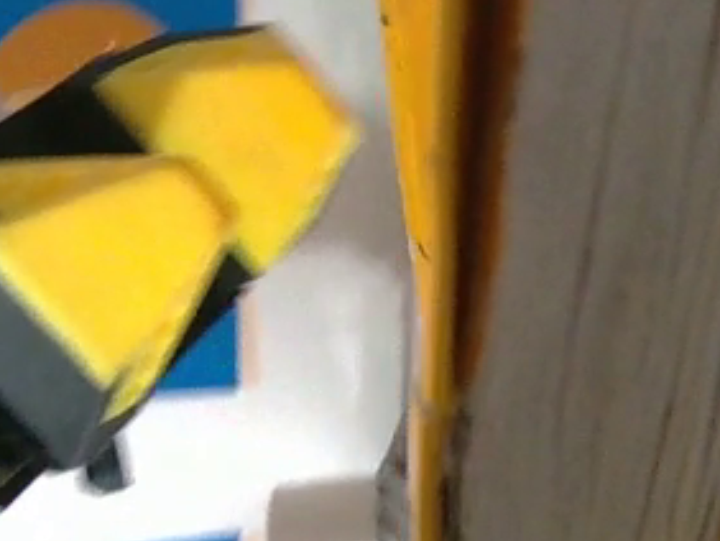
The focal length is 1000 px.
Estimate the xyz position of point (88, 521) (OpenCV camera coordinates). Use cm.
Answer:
(-21.1, 19.9, 83.2)

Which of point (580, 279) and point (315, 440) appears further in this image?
point (315, 440)

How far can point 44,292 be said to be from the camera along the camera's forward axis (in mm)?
175

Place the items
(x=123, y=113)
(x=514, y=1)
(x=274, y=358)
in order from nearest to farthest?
(x=514, y=1)
(x=123, y=113)
(x=274, y=358)

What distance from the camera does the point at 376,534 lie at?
3.014 feet

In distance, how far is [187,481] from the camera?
0.855m

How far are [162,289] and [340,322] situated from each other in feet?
2.314

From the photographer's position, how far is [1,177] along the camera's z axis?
196mm

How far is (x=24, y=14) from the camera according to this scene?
775 mm

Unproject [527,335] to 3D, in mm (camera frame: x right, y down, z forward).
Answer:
(9, 3, 52)

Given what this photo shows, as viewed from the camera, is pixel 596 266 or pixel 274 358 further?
pixel 274 358

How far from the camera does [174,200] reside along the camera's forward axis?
0.175 m

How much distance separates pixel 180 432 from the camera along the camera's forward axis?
849 millimetres

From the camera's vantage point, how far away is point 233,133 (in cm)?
22.4

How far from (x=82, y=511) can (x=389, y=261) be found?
1.045 feet

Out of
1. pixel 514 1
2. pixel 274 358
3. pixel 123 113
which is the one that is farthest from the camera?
pixel 274 358

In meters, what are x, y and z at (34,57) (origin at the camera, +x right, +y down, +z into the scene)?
(-0.236, -0.157, 0.781)

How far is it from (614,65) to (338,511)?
88.7cm

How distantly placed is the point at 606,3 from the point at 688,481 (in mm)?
28

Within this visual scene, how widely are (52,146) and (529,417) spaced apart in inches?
8.13

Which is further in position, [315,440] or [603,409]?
[315,440]

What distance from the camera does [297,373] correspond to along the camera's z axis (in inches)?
34.43
